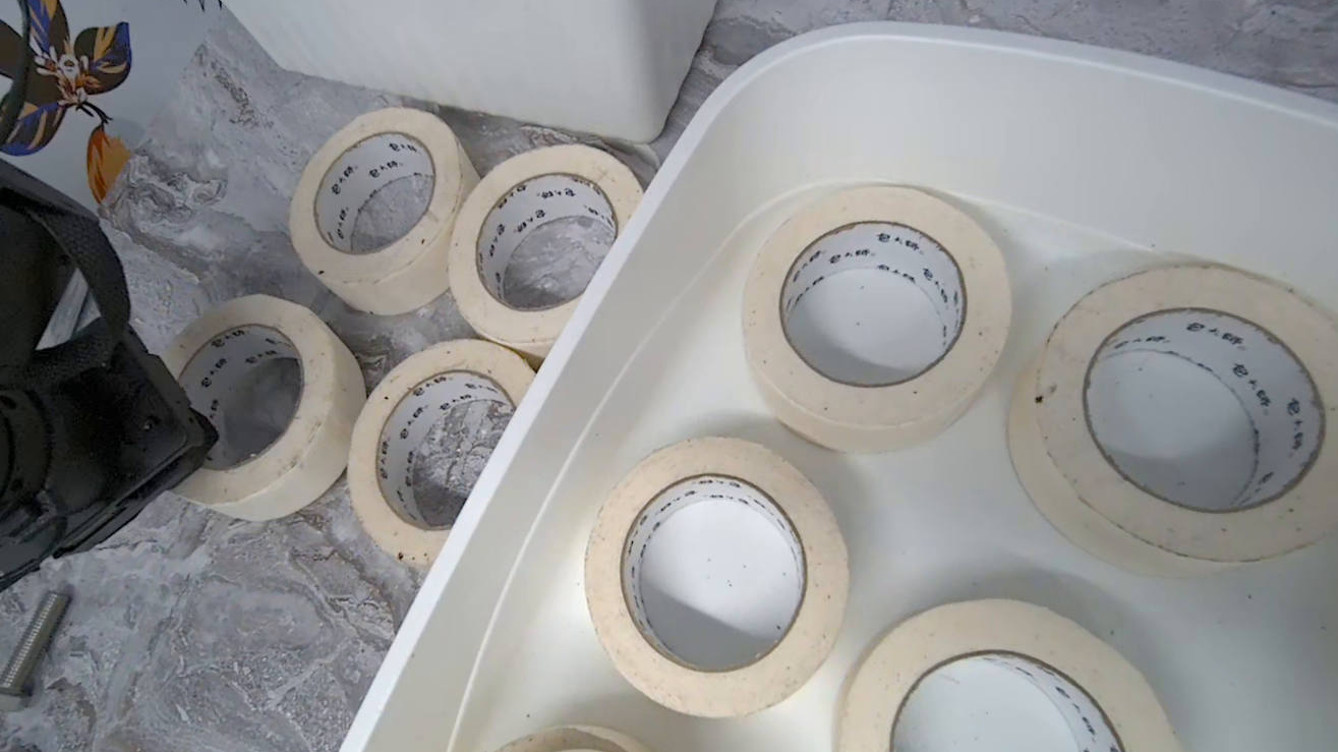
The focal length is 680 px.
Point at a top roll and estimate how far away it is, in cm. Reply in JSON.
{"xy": [877, 288], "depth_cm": 36.3}
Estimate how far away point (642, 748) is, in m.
0.304
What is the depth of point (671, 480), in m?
0.320
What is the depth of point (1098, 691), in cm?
25.6
